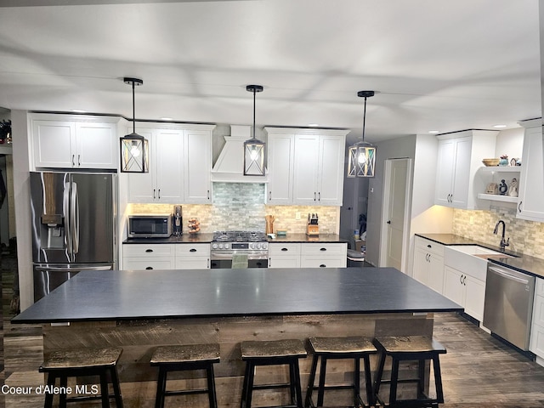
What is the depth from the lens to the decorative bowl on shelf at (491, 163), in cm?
443.0
